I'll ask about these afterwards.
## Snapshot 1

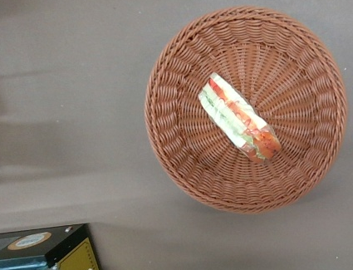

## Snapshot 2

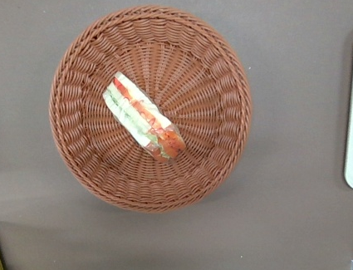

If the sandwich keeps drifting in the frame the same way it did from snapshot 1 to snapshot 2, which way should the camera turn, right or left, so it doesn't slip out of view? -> Left
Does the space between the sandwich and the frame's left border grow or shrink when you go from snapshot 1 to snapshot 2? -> Shrink
